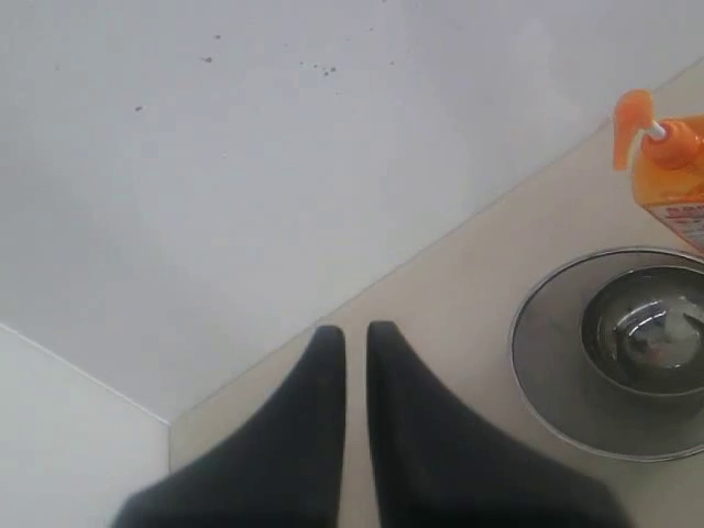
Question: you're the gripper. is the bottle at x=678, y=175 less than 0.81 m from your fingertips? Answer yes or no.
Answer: Yes

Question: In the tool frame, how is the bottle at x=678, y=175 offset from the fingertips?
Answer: Right 0.255 m, down 0.031 m, forward 0.317 m

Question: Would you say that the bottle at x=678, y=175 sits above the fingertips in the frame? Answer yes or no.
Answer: Yes

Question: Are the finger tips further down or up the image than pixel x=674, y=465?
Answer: Up

